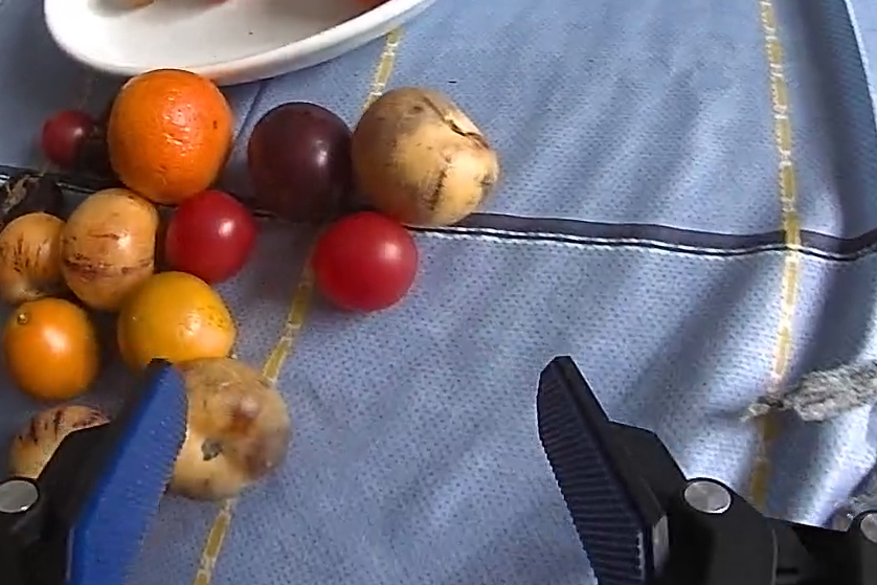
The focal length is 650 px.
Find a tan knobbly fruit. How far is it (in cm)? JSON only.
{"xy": [423, 155], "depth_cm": 18.5}
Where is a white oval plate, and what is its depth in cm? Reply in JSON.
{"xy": [111, 13], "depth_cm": 31.4}
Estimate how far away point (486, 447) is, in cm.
17.3
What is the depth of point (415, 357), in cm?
19.4
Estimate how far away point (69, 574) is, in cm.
6.5
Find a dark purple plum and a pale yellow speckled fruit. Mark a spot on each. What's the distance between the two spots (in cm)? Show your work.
Dark purple plum: at (301, 160), depth: about 20.4 cm
Pale yellow speckled fruit: at (230, 437), depth: about 16.6 cm
Difference across the image: about 7.9 cm
Depth difference = 20.4 - 16.6 = 3.8 cm
Straight-line distance = sqrt(difference across the image^2 + depth difference^2) = sqrt(7.9^2 + 3.8^2) = 8.8 cm
